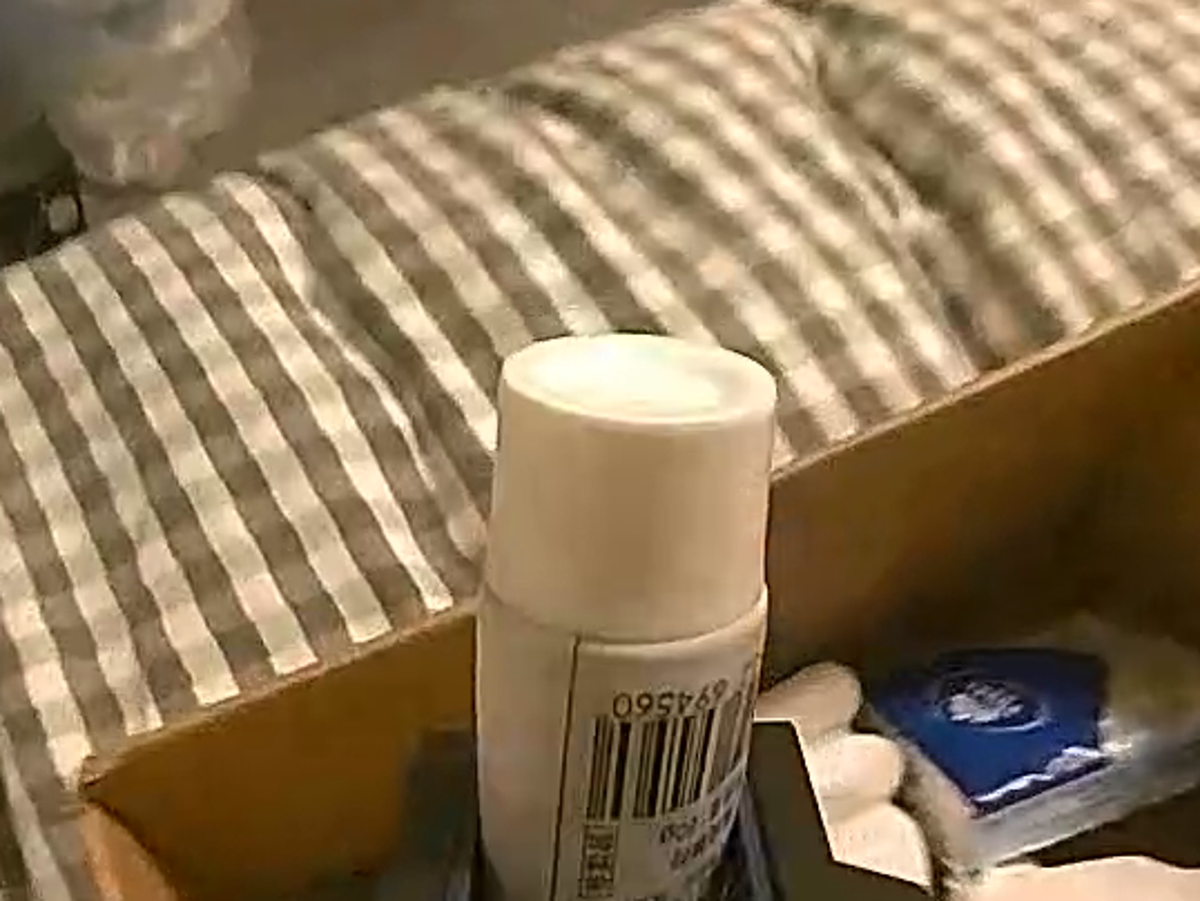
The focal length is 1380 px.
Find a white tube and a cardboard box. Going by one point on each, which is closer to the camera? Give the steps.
White tube: pixel (618, 614), depth ≈ 8.9 cm
Cardboard box: pixel (989, 522), depth ≈ 25.7 cm
Depths: 8.9 < 25.7
Answer: white tube
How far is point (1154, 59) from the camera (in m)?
0.392
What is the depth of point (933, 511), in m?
0.242
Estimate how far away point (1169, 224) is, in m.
0.356
